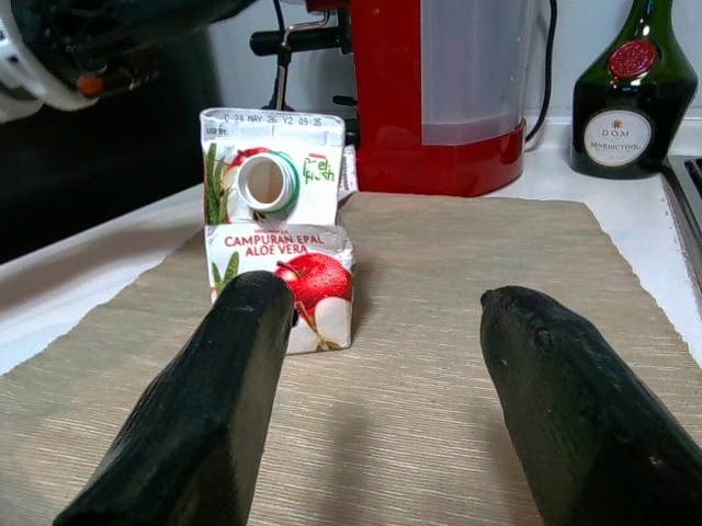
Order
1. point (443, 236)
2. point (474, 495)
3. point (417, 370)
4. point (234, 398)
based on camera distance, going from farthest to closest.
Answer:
1. point (443, 236)
2. point (417, 370)
3. point (474, 495)
4. point (234, 398)

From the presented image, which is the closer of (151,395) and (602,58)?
(151,395)

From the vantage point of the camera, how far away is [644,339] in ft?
0.726

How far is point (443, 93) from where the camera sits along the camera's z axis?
1.292 ft

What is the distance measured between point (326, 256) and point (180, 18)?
133 millimetres

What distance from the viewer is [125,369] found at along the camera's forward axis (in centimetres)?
23.5

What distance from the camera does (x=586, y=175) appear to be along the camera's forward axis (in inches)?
18.36

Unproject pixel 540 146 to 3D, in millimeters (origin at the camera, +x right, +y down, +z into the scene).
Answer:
(239, -141, 550)

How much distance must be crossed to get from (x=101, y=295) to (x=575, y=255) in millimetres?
336

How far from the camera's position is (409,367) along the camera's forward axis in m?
0.215

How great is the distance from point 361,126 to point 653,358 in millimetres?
321

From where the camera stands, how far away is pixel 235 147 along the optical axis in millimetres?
212

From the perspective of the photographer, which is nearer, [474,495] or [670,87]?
[474,495]

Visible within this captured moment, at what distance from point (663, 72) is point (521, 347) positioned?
1.471 ft

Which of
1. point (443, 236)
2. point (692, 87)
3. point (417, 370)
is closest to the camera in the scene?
point (417, 370)

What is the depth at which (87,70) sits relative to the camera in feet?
0.715

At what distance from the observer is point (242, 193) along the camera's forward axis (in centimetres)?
21.1

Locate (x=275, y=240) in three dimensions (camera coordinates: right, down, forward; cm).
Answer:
(-3.6, -0.9, 22.2)

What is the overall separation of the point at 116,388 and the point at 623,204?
41.5cm

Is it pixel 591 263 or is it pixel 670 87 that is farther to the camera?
pixel 670 87

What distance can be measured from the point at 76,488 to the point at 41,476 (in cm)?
2.1

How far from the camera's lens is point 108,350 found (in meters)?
0.254

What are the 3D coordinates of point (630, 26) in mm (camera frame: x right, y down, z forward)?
(265, -218, 414)
